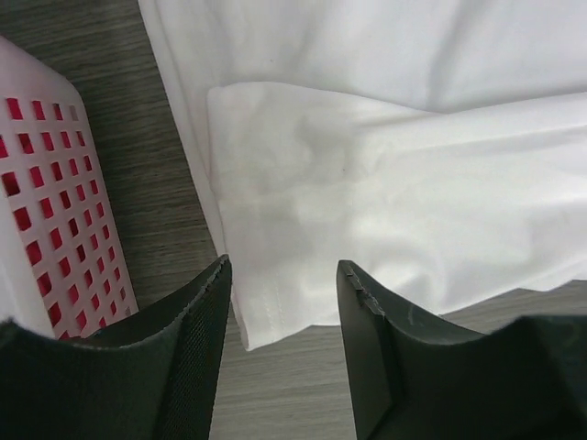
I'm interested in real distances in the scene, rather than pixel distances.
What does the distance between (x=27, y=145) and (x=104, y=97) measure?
65 millimetres

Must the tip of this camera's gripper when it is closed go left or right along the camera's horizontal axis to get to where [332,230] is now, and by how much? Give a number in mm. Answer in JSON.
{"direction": "right", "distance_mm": 23}

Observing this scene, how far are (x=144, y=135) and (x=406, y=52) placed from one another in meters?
0.134

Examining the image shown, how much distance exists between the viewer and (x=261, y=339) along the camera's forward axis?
20.6cm

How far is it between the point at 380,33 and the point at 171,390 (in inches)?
6.50

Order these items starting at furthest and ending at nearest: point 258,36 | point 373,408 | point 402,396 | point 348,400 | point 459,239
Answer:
point 348,400 > point 459,239 > point 258,36 > point 373,408 > point 402,396

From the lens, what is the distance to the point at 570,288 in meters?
0.200

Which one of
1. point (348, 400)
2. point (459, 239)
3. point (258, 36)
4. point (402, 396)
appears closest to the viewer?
point (402, 396)

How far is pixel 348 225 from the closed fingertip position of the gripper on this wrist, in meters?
0.053

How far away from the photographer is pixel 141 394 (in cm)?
5.8

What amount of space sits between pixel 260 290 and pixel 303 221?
0.045m

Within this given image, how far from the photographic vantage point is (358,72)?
16.9 centimetres

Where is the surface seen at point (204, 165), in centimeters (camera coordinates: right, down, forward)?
(-4.6, -2.9, 18.5)

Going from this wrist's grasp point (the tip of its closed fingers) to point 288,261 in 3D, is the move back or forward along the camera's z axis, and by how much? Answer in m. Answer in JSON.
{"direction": "forward", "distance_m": 0.044}

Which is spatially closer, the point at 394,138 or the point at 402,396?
the point at 402,396

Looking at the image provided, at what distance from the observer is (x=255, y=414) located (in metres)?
0.231

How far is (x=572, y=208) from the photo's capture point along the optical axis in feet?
0.588

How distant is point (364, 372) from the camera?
0.323ft

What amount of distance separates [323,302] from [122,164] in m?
0.129

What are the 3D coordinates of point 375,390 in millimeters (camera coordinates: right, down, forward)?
(20, 41, 87)

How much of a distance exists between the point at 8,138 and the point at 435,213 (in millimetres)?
180

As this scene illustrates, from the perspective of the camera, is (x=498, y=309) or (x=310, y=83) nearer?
(x=310, y=83)

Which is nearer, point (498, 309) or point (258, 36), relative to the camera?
point (258, 36)

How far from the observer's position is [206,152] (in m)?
0.183

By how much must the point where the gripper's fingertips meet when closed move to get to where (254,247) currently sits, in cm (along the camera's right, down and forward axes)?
(-1.8, -0.5, 4.4)

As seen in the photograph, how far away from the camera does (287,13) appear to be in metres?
0.162

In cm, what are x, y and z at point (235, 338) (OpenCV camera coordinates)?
(-3.5, 7.0, 21.5)
